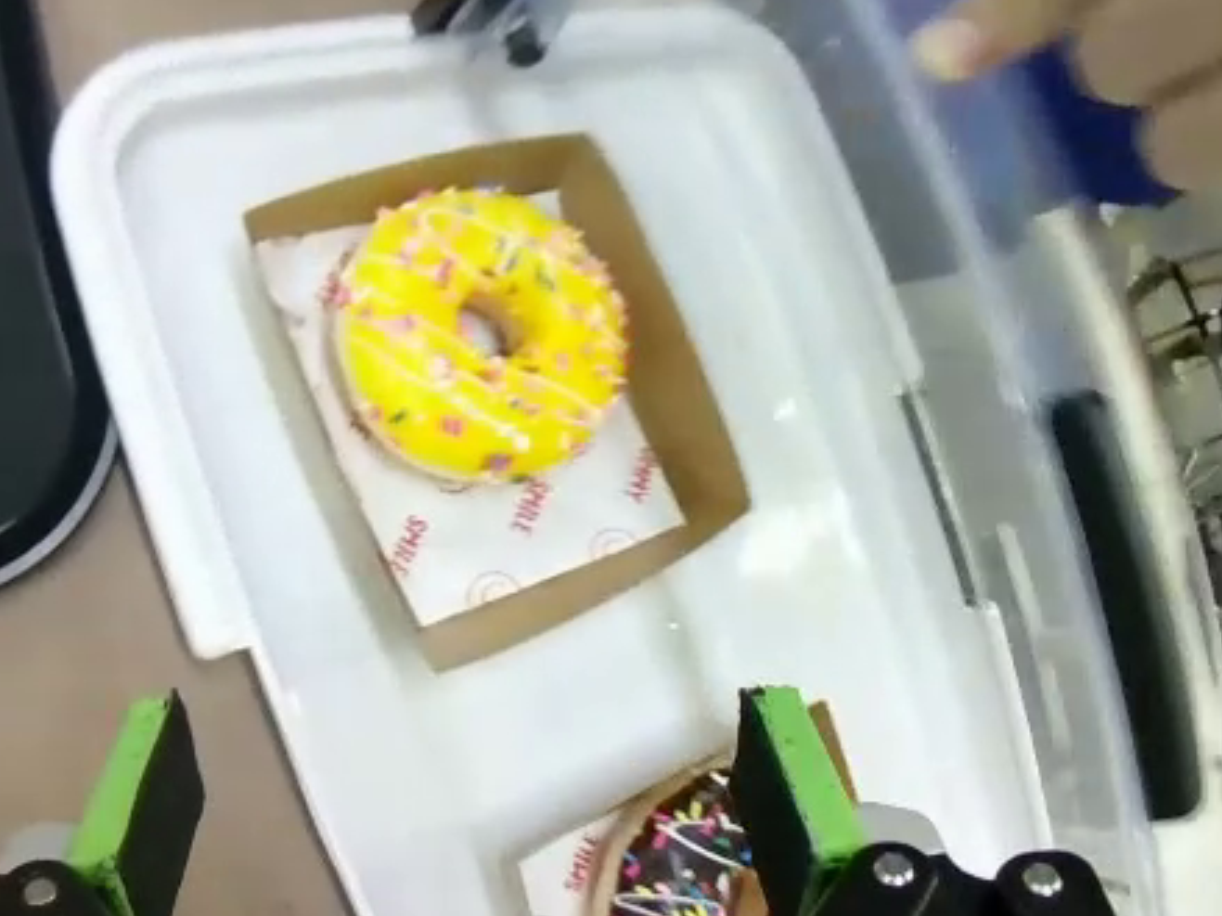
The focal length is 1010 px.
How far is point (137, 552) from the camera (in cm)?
27.7
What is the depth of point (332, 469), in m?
0.305
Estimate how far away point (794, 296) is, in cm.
41.1
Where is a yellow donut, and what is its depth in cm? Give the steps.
Pixel: (463, 410)
Edge pixels: (480, 190), (480, 480)
Span in pixels = 480 - 190 = 290 px
Physical span ~ 9.1 cm
Depth = focal length * physical span / span in pixels = 1010 * 9.1 / 290 = 31.7 cm
